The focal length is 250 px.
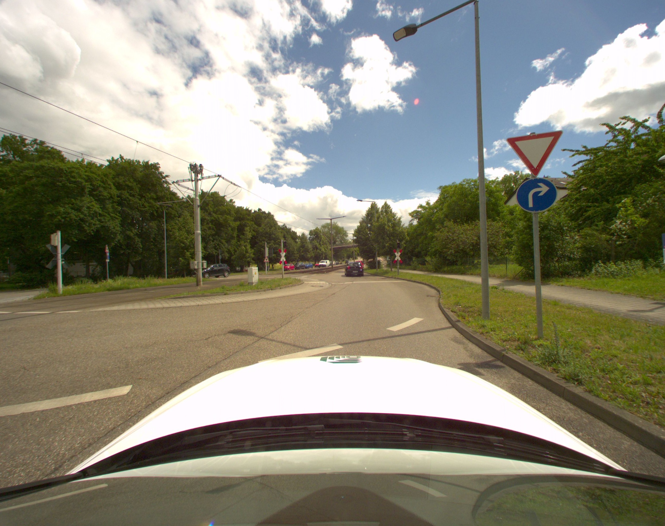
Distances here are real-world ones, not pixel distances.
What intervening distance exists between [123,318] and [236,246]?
42.3 m

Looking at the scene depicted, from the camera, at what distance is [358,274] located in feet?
77.5

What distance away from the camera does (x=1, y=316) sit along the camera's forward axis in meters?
7.44

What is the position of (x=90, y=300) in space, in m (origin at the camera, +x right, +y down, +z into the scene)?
(-10.66, 1.64, 10.74)

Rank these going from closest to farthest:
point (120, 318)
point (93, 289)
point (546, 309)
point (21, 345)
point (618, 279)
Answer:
1. point (21, 345)
2. point (546, 309)
3. point (120, 318)
4. point (618, 279)
5. point (93, 289)

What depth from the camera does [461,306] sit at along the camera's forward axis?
7430mm

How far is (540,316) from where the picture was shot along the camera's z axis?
5.70m

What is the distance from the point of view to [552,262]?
12712mm

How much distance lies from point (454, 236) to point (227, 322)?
2031 centimetres

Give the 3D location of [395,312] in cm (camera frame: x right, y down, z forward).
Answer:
(174, 151, 745)

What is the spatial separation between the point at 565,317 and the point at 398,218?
2138cm

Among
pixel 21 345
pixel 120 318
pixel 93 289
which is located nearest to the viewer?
pixel 21 345

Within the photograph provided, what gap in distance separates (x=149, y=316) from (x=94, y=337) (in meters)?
1.85

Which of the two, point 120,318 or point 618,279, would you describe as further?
point 618,279

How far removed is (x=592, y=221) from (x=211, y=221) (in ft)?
158

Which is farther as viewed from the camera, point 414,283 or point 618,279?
point 414,283

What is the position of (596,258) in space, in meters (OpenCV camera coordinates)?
(12.85, -0.16, 12.34)

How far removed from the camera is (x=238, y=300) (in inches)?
385

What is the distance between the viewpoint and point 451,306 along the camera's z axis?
24.6 feet

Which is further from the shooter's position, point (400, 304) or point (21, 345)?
point (400, 304)

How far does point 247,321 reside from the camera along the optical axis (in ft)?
21.0

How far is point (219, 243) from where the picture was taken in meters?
41.8

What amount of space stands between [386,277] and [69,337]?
19765 mm
